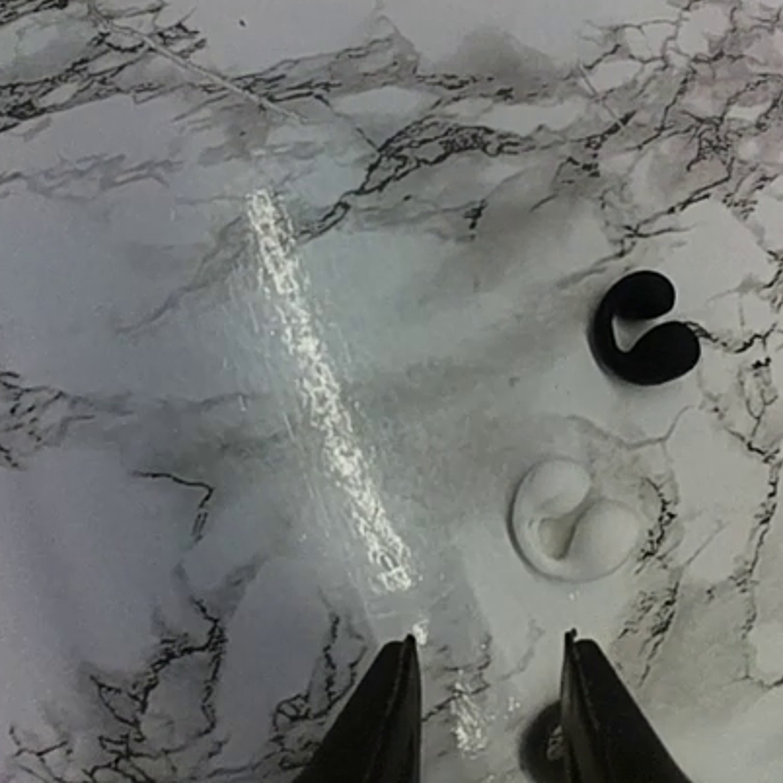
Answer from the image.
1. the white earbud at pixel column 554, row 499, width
0.8 inches
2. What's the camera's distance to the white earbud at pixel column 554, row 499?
5.5 inches
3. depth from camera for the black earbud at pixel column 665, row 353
5.7 inches
